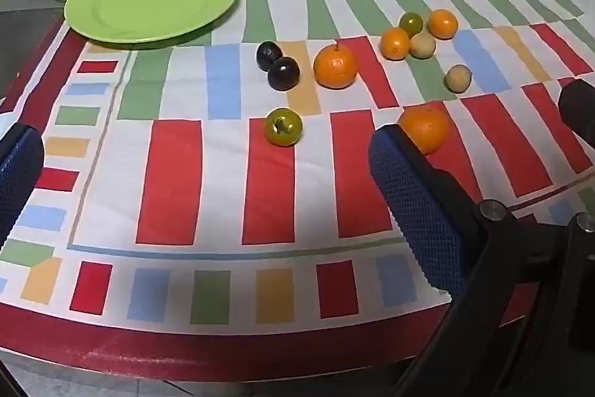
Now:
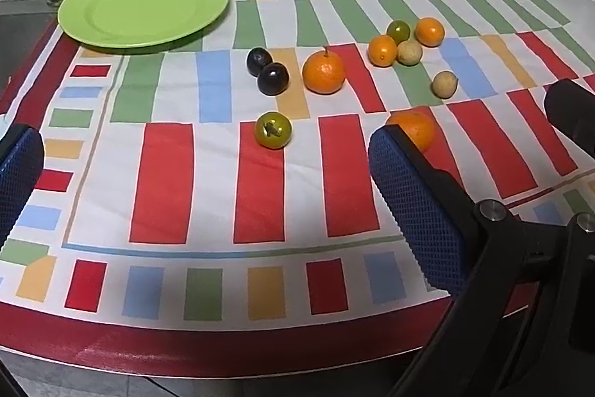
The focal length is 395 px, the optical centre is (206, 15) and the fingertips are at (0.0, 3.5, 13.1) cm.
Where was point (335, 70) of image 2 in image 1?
[346, 64]
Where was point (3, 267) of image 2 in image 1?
[8, 268]
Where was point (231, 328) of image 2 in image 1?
[239, 332]
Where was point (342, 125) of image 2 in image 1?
[354, 121]
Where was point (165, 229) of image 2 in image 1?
[172, 230]
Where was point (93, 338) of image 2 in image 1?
[98, 342]
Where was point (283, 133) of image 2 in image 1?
[293, 130]
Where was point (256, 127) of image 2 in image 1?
[266, 124]
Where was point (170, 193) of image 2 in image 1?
[177, 192]
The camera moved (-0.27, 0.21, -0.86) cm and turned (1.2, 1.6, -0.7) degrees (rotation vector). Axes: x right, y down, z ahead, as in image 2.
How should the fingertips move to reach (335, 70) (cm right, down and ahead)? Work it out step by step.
Same point in image 1: (346, 64)
Lens distortion: small
Corrected for the turn = (346, 64) rotated by (-1.2, -1.6, 0.7) degrees = (333, 74)
Parallax in y = 74 - 70 = 4 px, too small to triangulate
Depth by eye ≈ 33.8 cm
Right of the camera ≈ 11.5 cm
Down from the camera ≈ 5.0 cm
Offset = (right, down, depth) - fingertips = (11.5, 5.0, 33.8) - (0.0, 3.5, 13.1) = (11.5, 1.5, 20.7) cm
If I closed now, would that point be between the fingertips? no
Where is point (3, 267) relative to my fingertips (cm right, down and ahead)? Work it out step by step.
Same point in image 1: (8, 268)
Lens distortion: noticeable, but triangulation still works here
Corrected for the turn = (8, 268) rotated by (-1.2, -1.6, 0.7) degrees = (-12, 281)
Parallax in x = -12 - 3 = -15 px
Pixels from centre = -12 - 206 = -218 px
Depth = (focal length * move right - pixels from centre * move ahead) / parallax = (395 * (-0.27) - (-218) * (-0.86)) / (-15) = (-106.65 - 187.48) / (-15) = -294.13 / (-15) = 19.6 cm
Right of the camera ≈ -13.4 cm
Down from the camera ≈ 16.6 cm
Offset = (right, down, depth) - fingertips = (-13.4, 16.6, 19.6) - (0.0, 3.5, 13.1) = (-13.4, 13.1, 6.5) cm
If I closed now, would that point be between the fingertips? no
